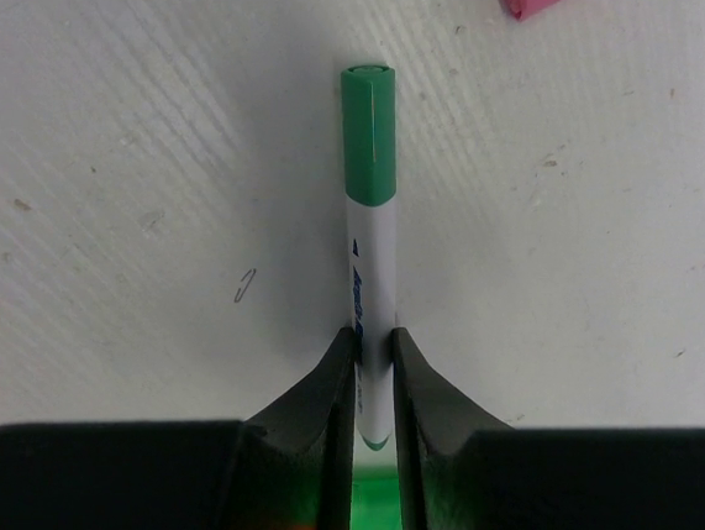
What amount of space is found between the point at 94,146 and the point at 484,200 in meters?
0.097

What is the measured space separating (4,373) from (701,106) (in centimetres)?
20.9

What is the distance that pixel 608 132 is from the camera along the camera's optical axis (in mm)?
124

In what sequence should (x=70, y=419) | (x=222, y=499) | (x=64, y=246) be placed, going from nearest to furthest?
(x=222, y=499) → (x=64, y=246) → (x=70, y=419)

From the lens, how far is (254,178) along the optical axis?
0.122 m

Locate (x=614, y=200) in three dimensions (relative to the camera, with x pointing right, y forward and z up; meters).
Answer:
(0.076, 0.136, 0.019)

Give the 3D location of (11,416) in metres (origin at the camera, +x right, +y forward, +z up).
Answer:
(-0.105, 0.154, -0.047)

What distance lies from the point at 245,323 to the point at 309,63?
75mm

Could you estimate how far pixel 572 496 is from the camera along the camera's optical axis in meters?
0.030

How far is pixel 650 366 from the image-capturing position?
0.175m

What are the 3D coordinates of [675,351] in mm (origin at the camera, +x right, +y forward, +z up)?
(120, 172, -32)

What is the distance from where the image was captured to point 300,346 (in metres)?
0.152

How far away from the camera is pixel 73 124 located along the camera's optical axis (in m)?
0.111

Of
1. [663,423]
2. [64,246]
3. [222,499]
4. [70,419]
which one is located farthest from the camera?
[663,423]

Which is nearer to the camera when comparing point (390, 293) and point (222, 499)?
point (222, 499)

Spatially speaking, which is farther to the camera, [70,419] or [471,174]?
[70,419]

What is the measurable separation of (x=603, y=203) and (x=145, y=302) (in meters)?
0.133

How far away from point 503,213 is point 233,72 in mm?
78

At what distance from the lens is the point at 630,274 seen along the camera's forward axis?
0.151m

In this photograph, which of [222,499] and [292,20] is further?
[292,20]

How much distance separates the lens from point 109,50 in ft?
0.341

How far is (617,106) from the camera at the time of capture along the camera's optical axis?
12.1cm
